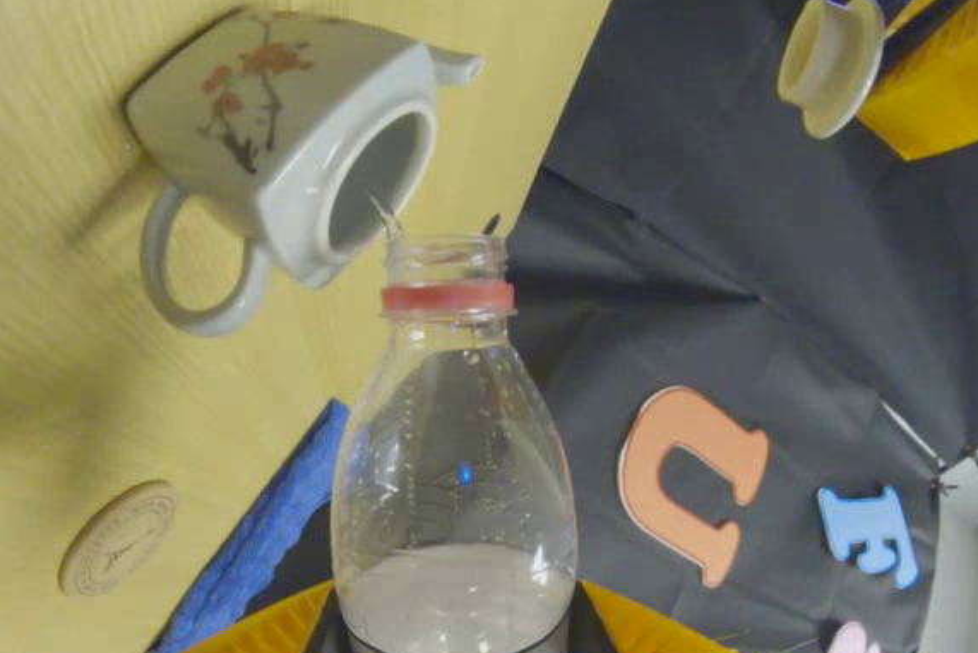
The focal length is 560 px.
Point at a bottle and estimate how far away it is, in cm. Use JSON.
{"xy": [453, 518], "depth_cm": 11.1}
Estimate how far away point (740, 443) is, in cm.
74.2
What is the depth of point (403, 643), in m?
0.111
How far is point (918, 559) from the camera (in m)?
0.687
